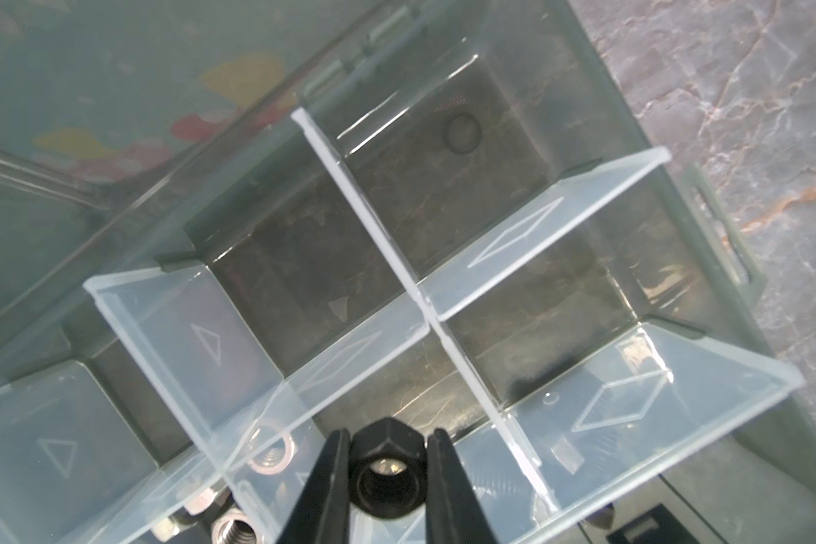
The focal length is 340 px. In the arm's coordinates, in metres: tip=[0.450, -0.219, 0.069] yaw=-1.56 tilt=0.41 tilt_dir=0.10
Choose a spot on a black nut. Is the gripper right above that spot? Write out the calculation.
Black nut: at (388, 452)
Spot straight below the gripper: (384, 454)
Gap right in the image: about 0.001 m
Gap up in the image: about 0.007 m
Image right, in the arm's axes = (cos(yaw), sin(yaw)) = (cos(-1.56), sin(-1.56)) = (0.011, -1.000)
Image up, in the arm's axes = (-sin(yaw), cos(yaw)) = (1.000, 0.011)
Move = gap right * image right + gap up * image up = 0.001 * (0.011, -1.000) + 0.007 * (1.000, 0.011) = (0.007, -0.001) m
New position = tip + move = (0.450, -0.219) + (0.007, -0.001) = (0.457, -0.220) m
Distance to move = sqrt(0.007^2 + (-0.001)^2) = 0.007 m
Lined up (within 0.02 m)? 0.007 < 0.02, so yes
